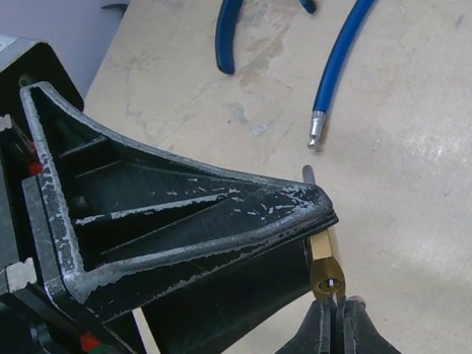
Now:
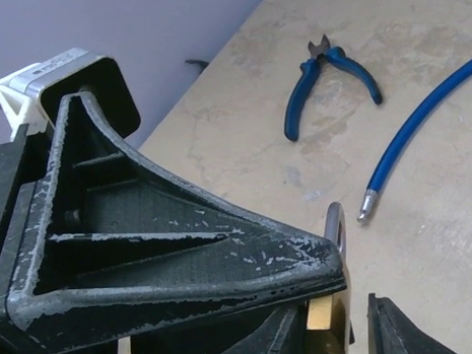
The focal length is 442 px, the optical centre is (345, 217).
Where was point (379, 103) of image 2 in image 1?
[312, 12]
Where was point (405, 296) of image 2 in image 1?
[370, 219]
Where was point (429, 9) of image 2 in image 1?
out of view
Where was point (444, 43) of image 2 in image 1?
out of view
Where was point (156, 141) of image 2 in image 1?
[92, 104]
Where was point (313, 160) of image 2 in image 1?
[254, 92]
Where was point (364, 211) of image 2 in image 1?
[314, 136]
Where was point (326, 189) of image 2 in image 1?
[272, 120]
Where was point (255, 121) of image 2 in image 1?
[187, 60]
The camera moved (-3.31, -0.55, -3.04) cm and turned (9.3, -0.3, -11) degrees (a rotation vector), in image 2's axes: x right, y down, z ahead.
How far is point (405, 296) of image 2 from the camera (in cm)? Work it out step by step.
Same point in image 1: (370, 219)
Lens distortion: small
Without the rotation = (370, 219) rotated by (-9.3, 0.3, 11) degrees = (365, 296)
Parallax in x = 365 - 405 = -40 px
Pixels from centre = 365 - 345 = 20 px
Depth = (focal length · move right - pixels from centre · move ahead) / parallax = (442 · (-3.31) - 20 · (-3.04)) / (-40) = (-1463.02 - (-60.8)) / (-40) = -1402.22 / (-40) = 35.1 cm
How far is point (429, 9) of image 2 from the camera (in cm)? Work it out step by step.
Same point in image 1: out of view, so can't triangulate
Depth ≈ 50.9 cm
